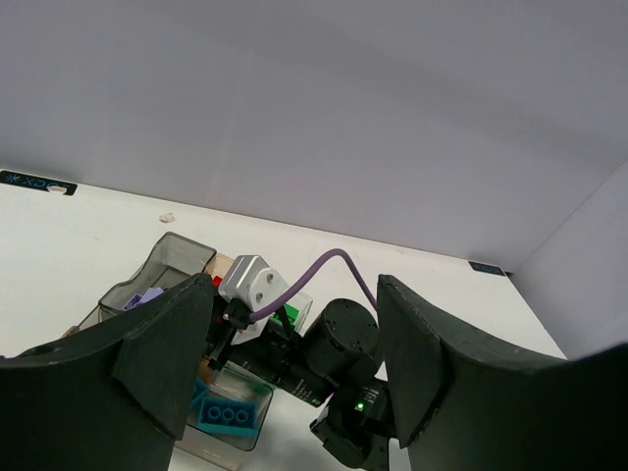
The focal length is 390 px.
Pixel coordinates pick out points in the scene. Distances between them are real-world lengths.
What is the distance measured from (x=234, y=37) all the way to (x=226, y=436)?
0.528 m

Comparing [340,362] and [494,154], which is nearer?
[340,362]

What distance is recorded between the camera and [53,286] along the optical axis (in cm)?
50.7

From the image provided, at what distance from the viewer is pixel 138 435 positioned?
8.6cm

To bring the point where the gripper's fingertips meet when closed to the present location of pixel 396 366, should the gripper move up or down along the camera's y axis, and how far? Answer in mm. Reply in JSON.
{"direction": "down", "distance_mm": 21}

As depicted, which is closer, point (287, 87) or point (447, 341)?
point (447, 341)

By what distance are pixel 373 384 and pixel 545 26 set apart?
623mm

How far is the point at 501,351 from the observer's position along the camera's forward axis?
7.5 cm

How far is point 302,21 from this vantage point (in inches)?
21.66

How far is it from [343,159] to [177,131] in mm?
296

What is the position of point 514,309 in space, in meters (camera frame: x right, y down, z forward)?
(0.474, 0.160, 0.872)

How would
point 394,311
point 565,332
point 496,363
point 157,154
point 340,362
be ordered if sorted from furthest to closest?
point 565,332
point 157,154
point 340,362
point 394,311
point 496,363

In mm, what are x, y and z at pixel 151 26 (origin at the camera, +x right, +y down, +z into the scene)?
(-214, -294, 526)

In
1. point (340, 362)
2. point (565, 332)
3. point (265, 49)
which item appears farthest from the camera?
point (565, 332)

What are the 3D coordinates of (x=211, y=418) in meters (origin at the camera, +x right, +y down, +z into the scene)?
(-0.107, 0.201, 0.430)

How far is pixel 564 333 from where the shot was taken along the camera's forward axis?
0.878 metres

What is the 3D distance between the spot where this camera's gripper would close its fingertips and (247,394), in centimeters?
37.7

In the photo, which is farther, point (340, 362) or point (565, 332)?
point (565, 332)

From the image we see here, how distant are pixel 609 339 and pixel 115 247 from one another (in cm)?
96.8

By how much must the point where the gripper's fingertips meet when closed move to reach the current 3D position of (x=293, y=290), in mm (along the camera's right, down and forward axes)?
(-5, 27, 176)

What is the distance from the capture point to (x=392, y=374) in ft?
0.400

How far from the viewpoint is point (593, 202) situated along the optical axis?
34.25 inches

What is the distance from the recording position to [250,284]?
0.315 meters

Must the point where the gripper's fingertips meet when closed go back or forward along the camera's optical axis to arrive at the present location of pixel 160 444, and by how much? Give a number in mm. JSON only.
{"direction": "back", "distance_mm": 51}

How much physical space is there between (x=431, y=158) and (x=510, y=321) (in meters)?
0.402

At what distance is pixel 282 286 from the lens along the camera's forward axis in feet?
1.122

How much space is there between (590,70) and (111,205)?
86.6 centimetres
